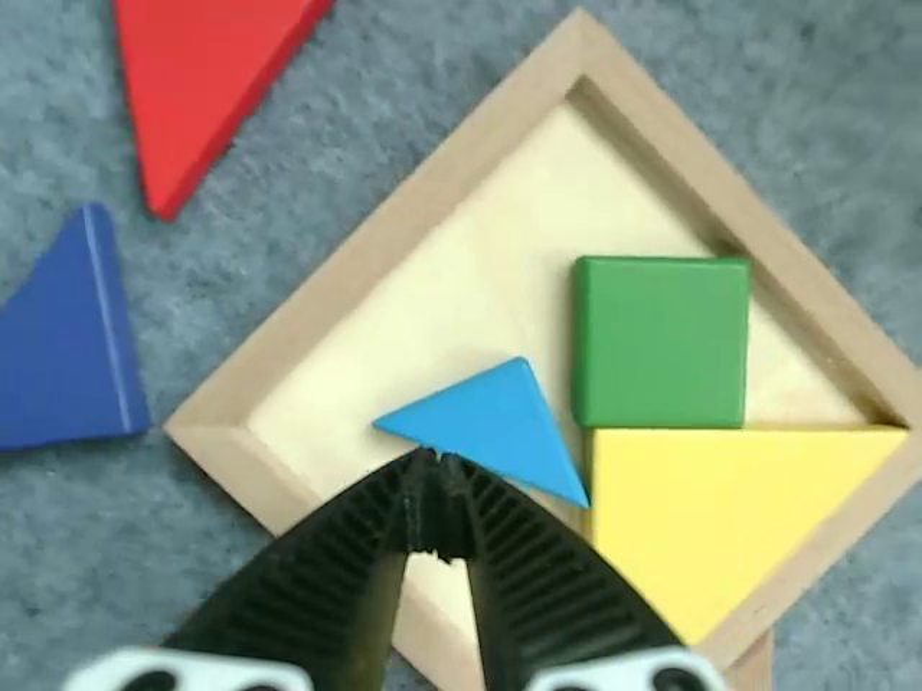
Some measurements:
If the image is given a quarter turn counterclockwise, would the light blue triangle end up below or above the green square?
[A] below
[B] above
A
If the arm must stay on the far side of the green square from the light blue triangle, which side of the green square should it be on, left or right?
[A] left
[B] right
B
